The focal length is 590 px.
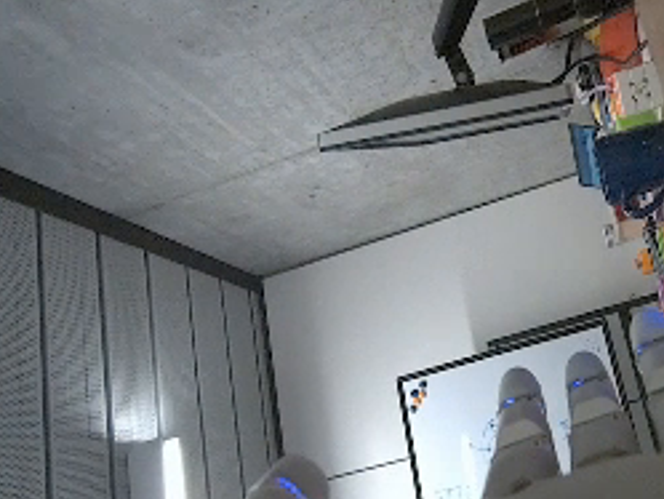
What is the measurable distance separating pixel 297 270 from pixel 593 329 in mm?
1361

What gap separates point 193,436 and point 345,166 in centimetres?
98.3

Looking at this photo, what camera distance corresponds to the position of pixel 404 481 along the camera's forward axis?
7.247ft

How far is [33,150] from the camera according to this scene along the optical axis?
1.808 metres

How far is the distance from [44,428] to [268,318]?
106.6 centimetres

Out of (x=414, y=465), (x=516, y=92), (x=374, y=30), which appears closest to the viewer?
(x=516, y=92)

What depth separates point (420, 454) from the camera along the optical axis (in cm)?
197.3

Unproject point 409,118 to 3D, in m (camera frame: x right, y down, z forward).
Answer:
(0.116, -0.167, 0.848)

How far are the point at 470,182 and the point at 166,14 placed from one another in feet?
3.827

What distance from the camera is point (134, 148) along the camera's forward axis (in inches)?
71.97

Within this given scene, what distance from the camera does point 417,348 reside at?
2.328m

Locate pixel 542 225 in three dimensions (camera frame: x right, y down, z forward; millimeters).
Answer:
(831, -90, 2217)

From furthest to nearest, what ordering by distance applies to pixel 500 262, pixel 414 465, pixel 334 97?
1. pixel 500 262
2. pixel 414 465
3. pixel 334 97

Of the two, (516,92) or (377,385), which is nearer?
(516,92)

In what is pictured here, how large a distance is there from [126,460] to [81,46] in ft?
3.452

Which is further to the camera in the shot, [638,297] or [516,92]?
[638,297]

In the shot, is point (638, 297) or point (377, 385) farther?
point (377, 385)

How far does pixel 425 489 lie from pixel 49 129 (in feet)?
4.693

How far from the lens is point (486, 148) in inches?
78.09

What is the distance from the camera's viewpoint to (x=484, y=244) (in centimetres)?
231.1

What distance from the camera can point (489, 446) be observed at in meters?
1.837

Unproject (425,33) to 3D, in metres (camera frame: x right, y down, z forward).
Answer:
(0.244, -0.487, 1.496)

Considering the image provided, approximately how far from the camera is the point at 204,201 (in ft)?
6.962
